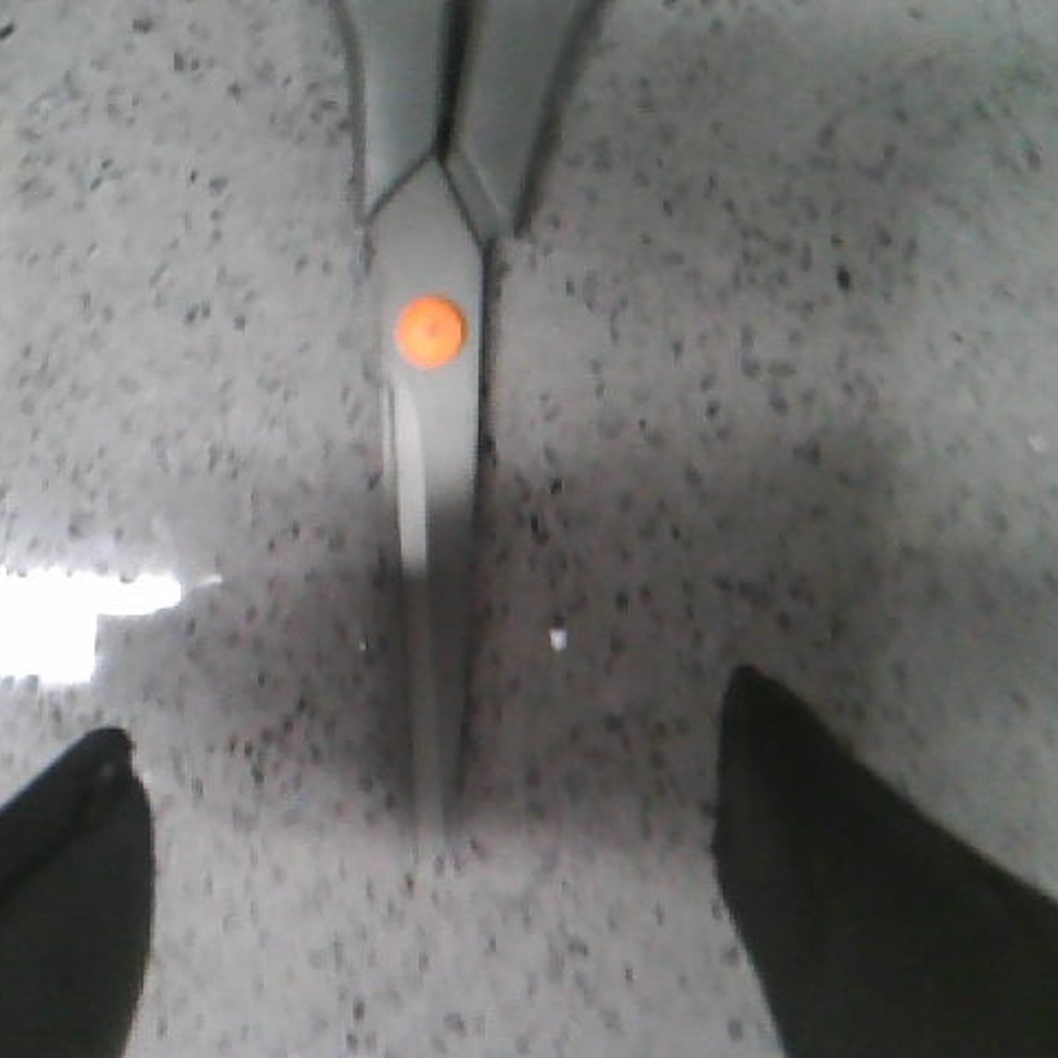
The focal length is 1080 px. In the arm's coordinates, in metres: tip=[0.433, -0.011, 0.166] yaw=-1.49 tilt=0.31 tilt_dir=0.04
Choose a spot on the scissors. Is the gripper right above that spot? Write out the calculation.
Scissors: pixel (457, 78)
Spot straight below the gripper: (438, 697)
Error right in the image ≈ 0.004 m
Error up in the image ≈ 0.090 m
Image right, in the arm's axes = (cos(yaw), sin(yaw)) = (cos(-1.49), sin(-1.49)) = (0.081, -0.997)
Image up, in the arm's axes = (-sin(yaw), cos(yaw)) = (0.997, 0.081)
Move = error right × image right + error up × image up = 0.004 × (0.081, -0.997) + 0.090 × (0.997, 0.081) = (0.090, 0.003) m
Goal = tip + move = (0.433, -0.011) + (0.090, 0.003) = (0.523, -0.008) m
Distance to move = √(0.090² + 0.003²) = 0.090 m
Lined up (within 0.02 m)? 0.090 ≥ 0.02, so no
